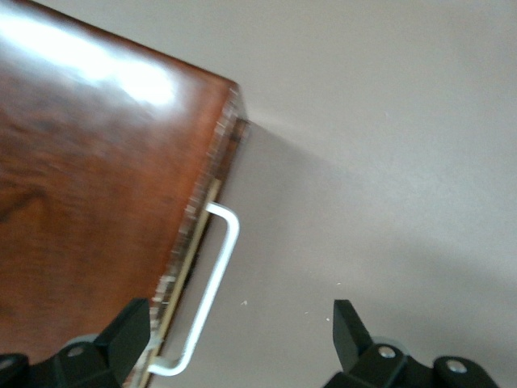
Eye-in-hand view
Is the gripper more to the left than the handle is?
no
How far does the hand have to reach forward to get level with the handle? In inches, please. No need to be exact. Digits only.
4
